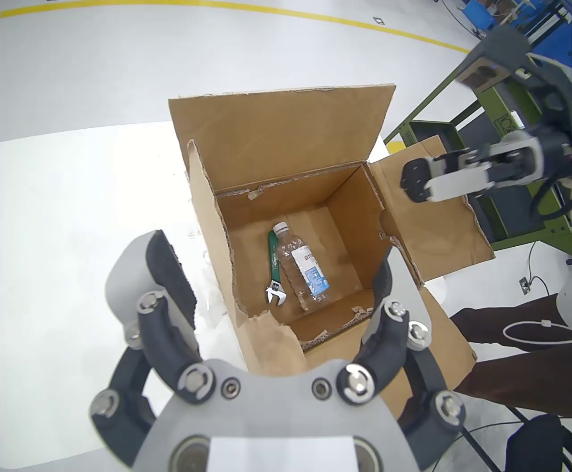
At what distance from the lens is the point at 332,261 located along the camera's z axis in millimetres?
483

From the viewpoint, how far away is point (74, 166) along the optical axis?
0.400m

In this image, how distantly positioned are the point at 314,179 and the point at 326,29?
2.308 metres

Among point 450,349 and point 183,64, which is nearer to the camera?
point 450,349

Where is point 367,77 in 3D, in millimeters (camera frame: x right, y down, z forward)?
(755, -1369, 1755)

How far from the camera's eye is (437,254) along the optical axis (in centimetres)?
34.9

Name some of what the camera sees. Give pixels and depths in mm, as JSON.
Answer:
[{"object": "bottle", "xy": [304, 273], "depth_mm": 397}]

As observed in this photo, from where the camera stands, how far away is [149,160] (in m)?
0.445

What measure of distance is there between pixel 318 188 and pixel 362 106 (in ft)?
0.499

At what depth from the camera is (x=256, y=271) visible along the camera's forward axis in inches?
17.20

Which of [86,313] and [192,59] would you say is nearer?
[86,313]

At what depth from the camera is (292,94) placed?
23.0cm

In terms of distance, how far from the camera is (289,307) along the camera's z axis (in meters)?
0.434

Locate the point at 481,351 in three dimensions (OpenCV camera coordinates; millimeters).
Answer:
(1278, 720, 1246)

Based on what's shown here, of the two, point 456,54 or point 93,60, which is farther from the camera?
point 456,54

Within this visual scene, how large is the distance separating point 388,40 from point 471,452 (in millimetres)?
3398

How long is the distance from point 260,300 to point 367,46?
2587 millimetres

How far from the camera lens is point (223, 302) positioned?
1.336 feet
